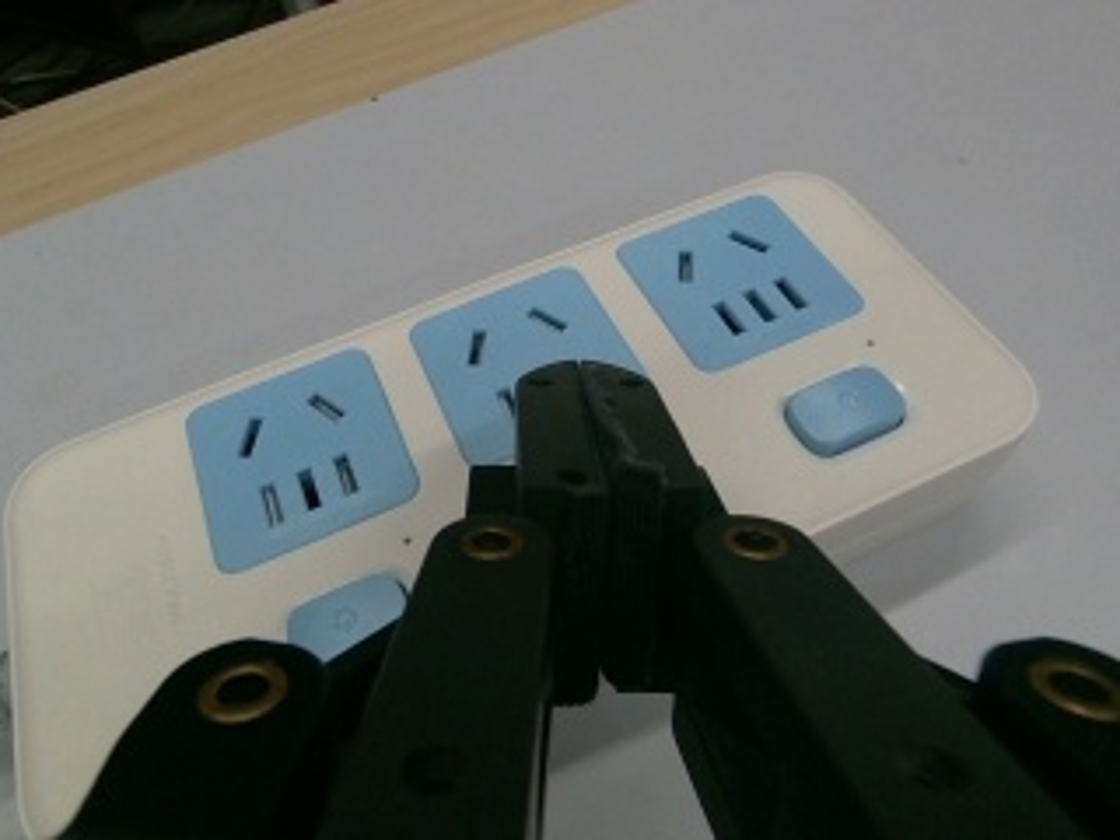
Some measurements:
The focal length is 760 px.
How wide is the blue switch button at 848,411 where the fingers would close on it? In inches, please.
0.5 inches
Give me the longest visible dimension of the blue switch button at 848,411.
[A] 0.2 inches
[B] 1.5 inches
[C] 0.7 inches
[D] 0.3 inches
[C]
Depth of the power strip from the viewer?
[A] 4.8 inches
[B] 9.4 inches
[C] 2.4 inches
[A]
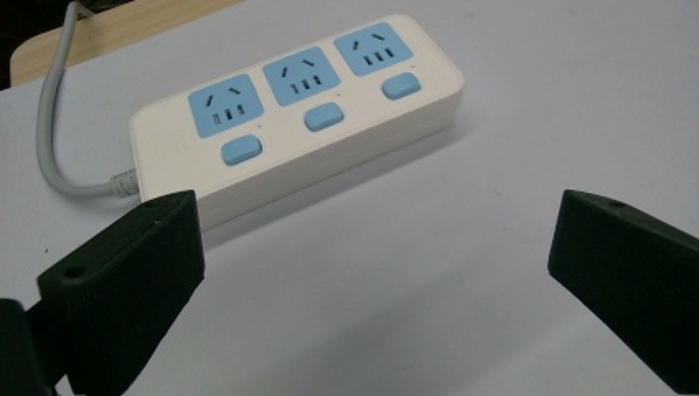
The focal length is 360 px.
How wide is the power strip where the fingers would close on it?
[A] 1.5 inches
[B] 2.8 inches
[B]
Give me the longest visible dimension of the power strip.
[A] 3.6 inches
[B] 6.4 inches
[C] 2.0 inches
[B]
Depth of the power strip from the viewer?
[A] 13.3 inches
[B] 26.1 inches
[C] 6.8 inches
[C]
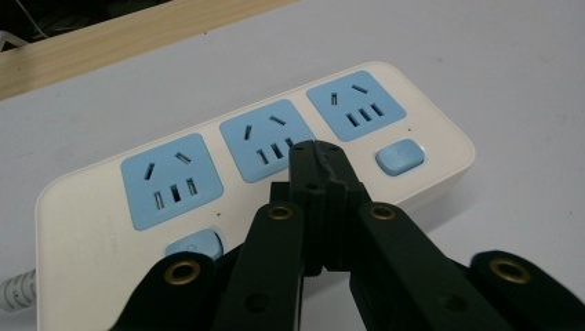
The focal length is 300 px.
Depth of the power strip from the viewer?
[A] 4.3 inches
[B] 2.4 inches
[A]
